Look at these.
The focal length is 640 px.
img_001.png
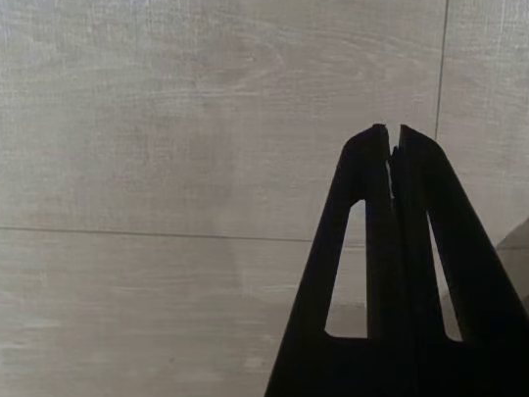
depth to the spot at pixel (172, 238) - 20 inches
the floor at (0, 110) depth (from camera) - 20 inches
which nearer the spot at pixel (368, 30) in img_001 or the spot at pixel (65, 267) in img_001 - the spot at pixel (368, 30) in img_001
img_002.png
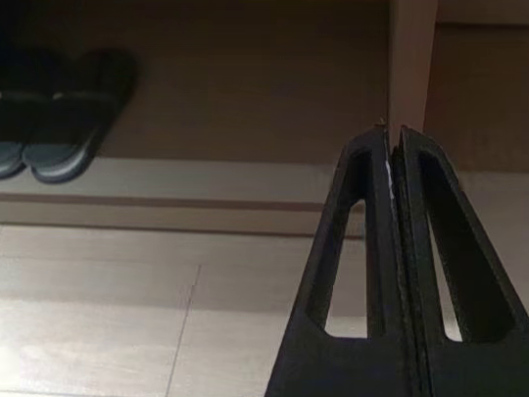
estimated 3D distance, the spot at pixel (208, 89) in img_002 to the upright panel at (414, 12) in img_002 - 19 inches
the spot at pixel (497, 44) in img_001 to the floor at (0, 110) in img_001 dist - 14 inches
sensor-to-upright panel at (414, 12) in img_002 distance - 24 inches
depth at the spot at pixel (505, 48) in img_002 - 45 inches
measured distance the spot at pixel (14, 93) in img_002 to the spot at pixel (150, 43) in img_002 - 10 inches
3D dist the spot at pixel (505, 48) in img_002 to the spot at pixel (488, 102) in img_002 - 6 inches
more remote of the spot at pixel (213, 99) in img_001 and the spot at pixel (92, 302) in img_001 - the spot at pixel (92, 302) in img_001
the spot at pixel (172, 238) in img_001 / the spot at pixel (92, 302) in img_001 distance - 4 inches
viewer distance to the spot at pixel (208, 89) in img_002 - 41 inches
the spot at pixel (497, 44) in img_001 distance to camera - 17 inches
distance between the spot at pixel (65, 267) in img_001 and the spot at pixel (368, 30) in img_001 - 12 inches
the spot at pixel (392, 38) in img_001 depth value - 17 inches
